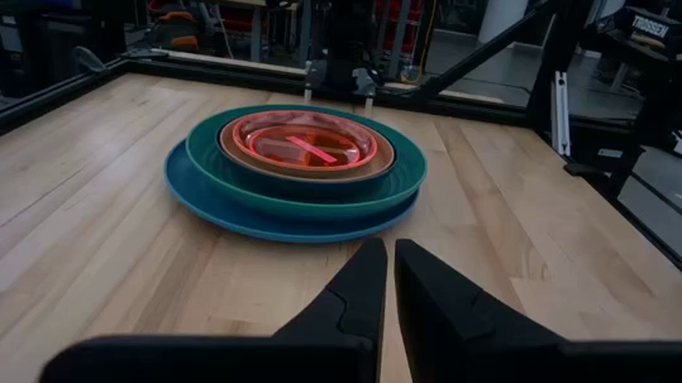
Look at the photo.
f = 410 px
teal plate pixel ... (406, 166)
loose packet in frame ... false
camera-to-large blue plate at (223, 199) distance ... 366 mm
